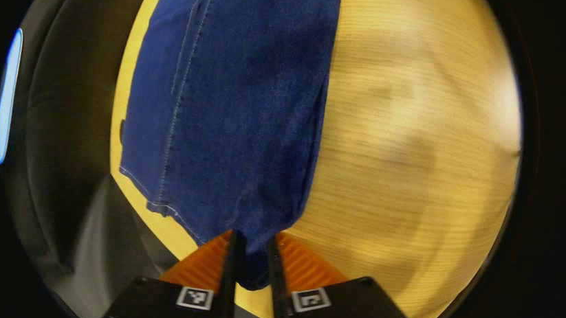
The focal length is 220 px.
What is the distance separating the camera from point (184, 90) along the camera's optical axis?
15.5 cm

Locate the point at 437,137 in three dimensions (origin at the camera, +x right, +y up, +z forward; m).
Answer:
(0.075, 0.010, 0.087)

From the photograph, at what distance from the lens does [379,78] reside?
96 millimetres

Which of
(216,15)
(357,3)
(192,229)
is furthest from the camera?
(192,229)

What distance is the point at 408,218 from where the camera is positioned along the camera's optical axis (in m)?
0.101

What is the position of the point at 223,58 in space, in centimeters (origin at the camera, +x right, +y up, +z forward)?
(-4.0, 7.8, 13.1)

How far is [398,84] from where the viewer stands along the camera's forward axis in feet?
0.301

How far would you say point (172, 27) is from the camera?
0.157 m

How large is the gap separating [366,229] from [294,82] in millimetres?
103

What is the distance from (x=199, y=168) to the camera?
16.4 cm

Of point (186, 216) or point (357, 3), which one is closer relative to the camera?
point (357, 3)

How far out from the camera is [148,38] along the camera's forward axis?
184mm

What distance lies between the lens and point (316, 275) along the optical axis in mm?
89

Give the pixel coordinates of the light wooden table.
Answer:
(417, 128)

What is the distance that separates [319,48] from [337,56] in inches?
0.45

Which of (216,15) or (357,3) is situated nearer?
(357,3)

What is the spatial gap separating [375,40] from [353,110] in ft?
0.147

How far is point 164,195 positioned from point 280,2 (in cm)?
21.4
